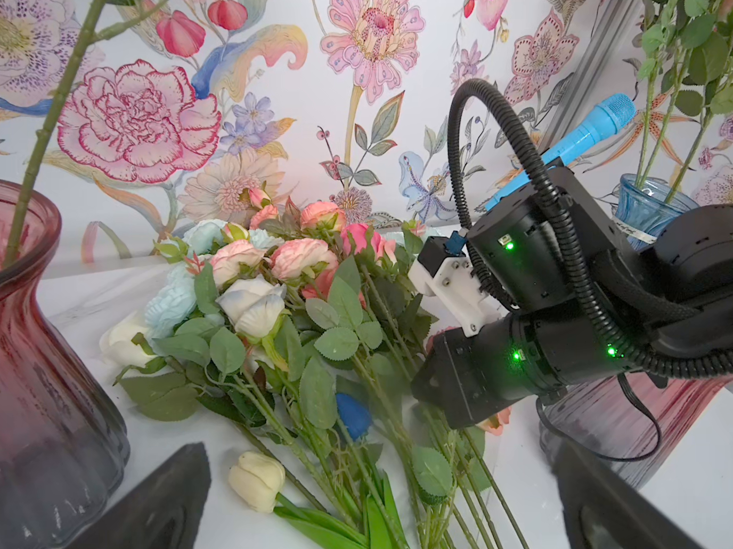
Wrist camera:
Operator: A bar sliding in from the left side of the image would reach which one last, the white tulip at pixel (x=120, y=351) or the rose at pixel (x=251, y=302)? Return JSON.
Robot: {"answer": "the rose"}
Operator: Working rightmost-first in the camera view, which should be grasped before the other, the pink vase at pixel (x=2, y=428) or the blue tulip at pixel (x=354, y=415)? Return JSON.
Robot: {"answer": "the blue tulip"}
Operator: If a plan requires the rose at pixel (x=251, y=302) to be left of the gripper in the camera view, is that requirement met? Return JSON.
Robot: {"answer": "yes"}
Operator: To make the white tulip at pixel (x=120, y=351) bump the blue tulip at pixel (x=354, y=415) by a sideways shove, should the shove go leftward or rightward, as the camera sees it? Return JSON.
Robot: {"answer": "rightward"}
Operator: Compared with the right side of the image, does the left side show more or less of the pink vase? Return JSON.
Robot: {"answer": "more"}
